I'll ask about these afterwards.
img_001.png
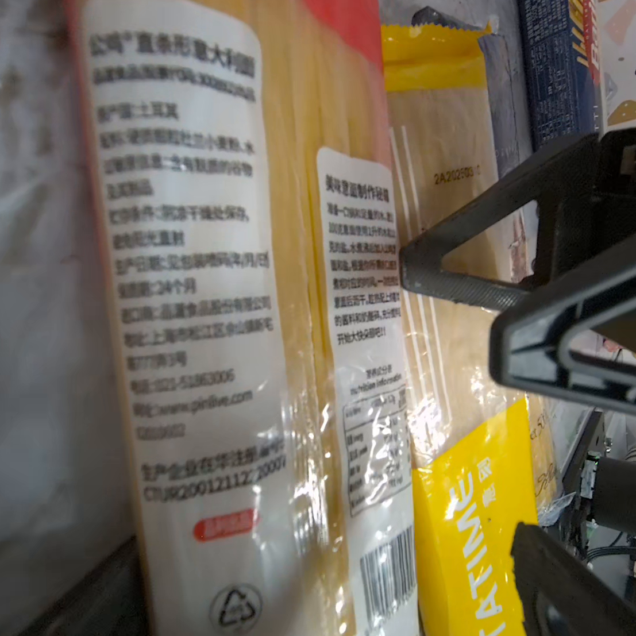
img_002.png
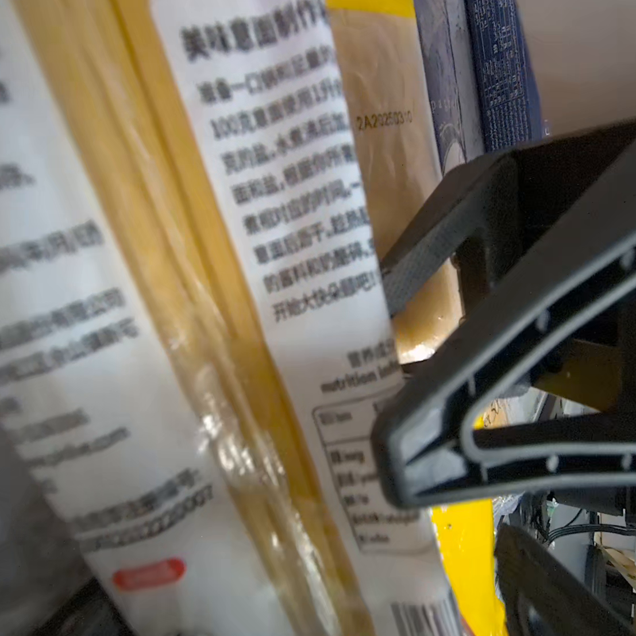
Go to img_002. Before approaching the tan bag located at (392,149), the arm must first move 21 millimetres to the right and 81 millimetres up.
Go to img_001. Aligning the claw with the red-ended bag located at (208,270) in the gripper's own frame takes 25 millimetres to the left and 62 millimetres up.
